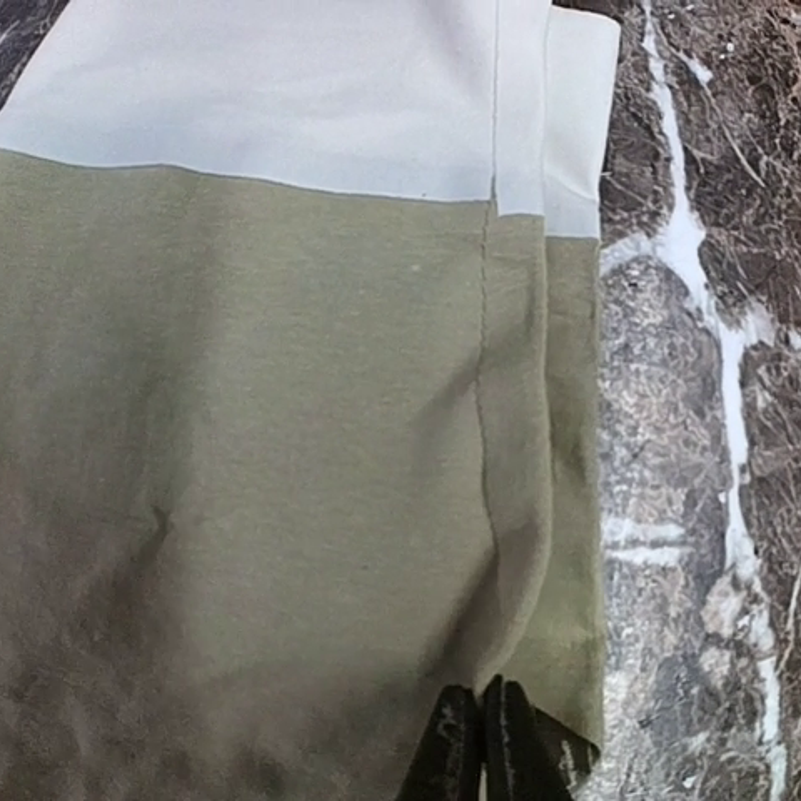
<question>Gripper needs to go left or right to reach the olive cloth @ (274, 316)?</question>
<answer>left</answer>
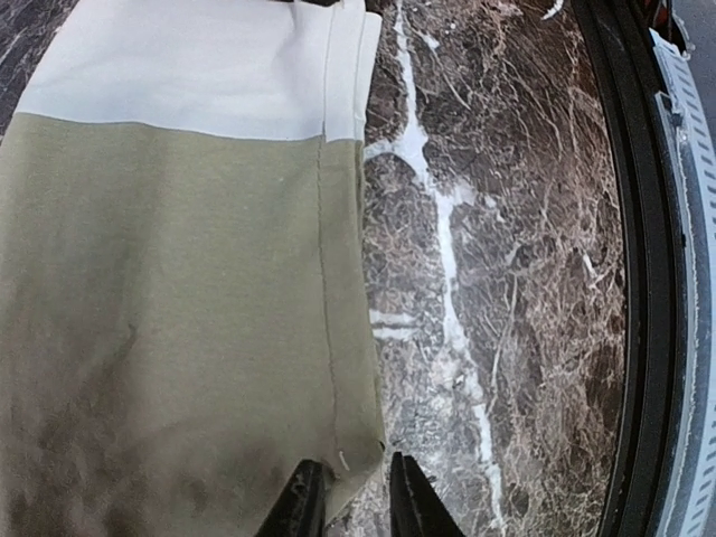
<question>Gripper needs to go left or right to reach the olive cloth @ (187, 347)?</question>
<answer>left</answer>
